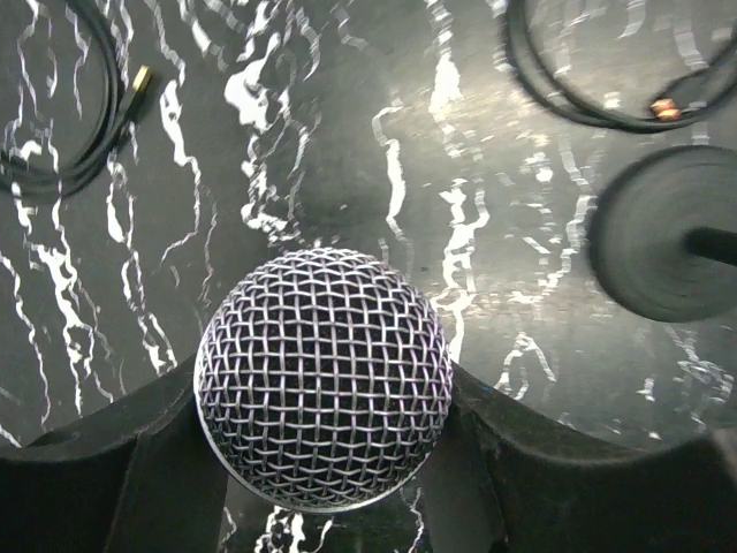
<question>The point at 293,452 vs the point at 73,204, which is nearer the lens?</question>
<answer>The point at 293,452</answer>
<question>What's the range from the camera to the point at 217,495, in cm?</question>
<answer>11.1 cm</answer>
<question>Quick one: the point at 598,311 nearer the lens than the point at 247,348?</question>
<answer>Nope</answer>
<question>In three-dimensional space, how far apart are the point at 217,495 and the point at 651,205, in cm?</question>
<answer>31.4 cm</answer>
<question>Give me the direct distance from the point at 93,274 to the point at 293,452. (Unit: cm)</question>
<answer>31.3 cm</answer>
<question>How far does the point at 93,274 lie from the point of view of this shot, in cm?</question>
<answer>34.8 cm</answer>
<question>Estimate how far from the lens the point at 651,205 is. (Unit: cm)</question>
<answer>32.3 cm</answer>
